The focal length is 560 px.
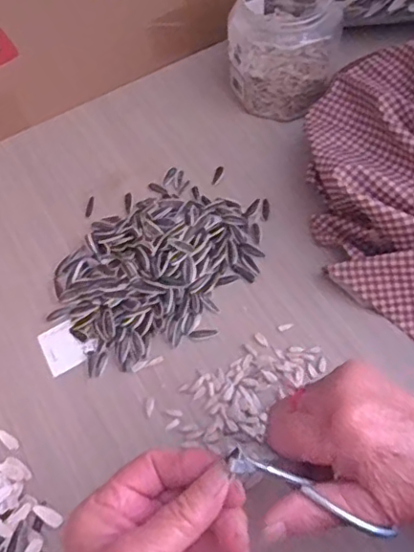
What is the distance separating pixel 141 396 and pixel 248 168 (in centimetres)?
23.1

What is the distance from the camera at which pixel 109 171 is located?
54.5cm

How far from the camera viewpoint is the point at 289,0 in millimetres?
555

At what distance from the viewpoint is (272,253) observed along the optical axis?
48.4 cm

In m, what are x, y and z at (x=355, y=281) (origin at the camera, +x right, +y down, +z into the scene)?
(0.116, 0.004, 0.444)

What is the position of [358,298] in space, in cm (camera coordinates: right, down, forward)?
(12.0, 1.7, 45.0)

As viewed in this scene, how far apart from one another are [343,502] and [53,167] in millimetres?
405

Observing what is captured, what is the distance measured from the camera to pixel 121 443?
1.384 feet

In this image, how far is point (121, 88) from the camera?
0.60 m

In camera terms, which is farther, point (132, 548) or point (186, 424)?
point (186, 424)

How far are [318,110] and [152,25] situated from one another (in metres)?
0.20

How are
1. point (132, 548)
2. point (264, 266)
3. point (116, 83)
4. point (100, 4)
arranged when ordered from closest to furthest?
point (132, 548), point (264, 266), point (100, 4), point (116, 83)

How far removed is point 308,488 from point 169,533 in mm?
75

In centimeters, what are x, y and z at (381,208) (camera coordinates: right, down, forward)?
(13.1, -5.1, 41.7)

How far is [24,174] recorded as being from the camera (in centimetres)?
55.8

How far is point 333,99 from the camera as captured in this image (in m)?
0.49

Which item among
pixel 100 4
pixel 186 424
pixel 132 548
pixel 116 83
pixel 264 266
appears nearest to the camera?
pixel 132 548

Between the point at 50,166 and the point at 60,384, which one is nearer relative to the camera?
the point at 60,384

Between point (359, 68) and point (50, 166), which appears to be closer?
point (359, 68)

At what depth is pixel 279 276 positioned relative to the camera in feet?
1.56

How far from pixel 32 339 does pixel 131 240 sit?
11.2cm

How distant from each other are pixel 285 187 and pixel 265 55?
5.24 inches

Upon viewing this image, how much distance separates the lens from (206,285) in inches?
18.56
